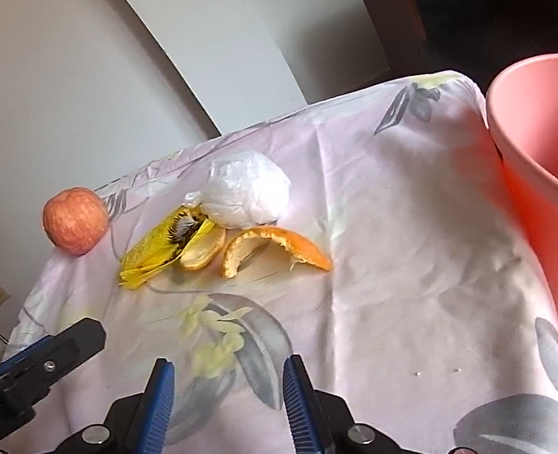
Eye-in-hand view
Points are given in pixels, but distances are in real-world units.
distance between the spot at pixel <299, 99> and the spot at pixel <209, 401> - 98.8 cm
red apple position in the image - <76, 220>
less depth (the spot at pixel <208, 127> vs the yellow wrapper at <156, 248>) - the yellow wrapper at <156, 248>
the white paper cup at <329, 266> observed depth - not found
nearer item, the spot at pixel <354, 443> vs the knotted white plastic bag at <248, 189> - the spot at pixel <354, 443>
